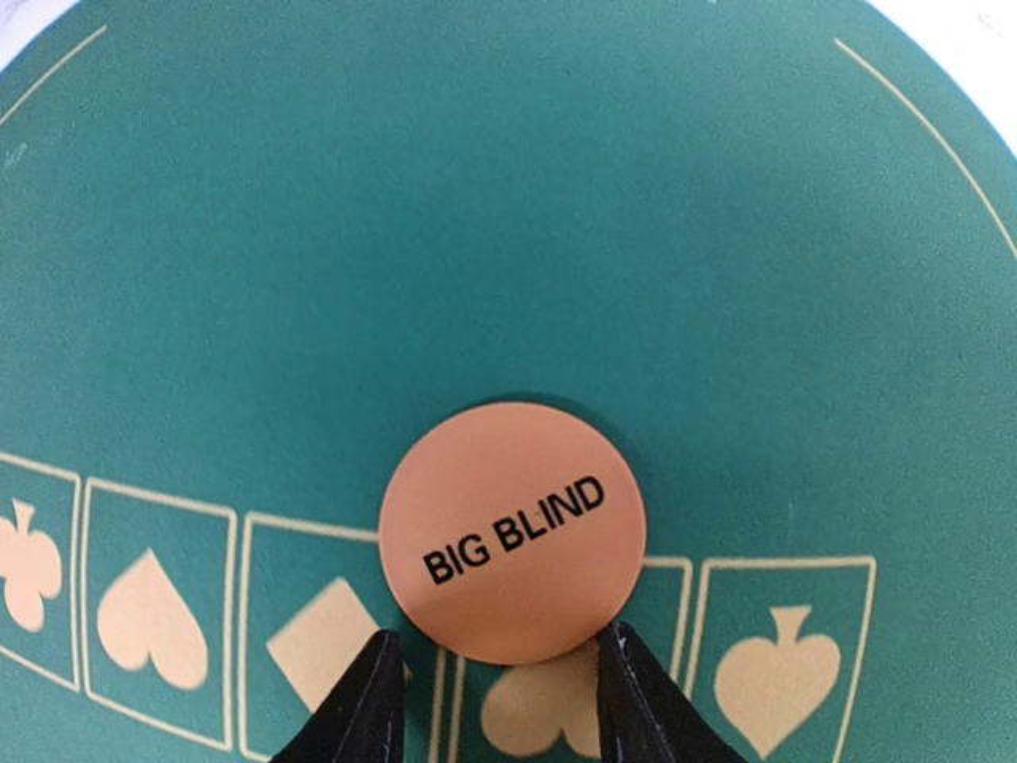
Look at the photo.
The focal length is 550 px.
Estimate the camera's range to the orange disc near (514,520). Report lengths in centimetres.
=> 9.4 centimetres.
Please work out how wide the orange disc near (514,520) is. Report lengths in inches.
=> 1.9 inches.
